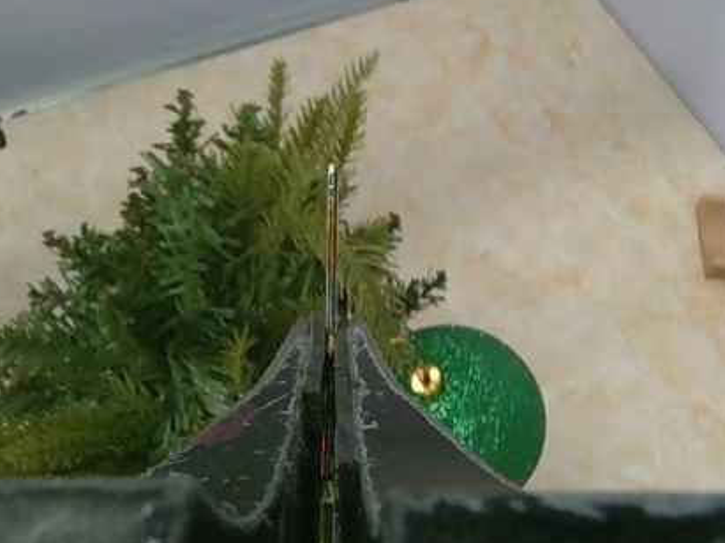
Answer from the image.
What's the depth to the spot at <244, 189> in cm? roughly 25.7 centimeters
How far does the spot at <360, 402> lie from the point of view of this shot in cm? roughly 10.1 centimeters
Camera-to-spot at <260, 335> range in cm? roughly 27.8 centimeters
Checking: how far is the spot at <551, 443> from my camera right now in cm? roughly 60.7 centimeters
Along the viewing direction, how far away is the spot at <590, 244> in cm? roughly 69.2 centimeters
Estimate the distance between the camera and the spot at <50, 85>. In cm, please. roughly 81.6 centimeters
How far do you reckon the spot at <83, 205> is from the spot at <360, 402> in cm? roughly 65.3 centimeters
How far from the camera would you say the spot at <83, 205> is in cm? roughly 69.7 centimeters
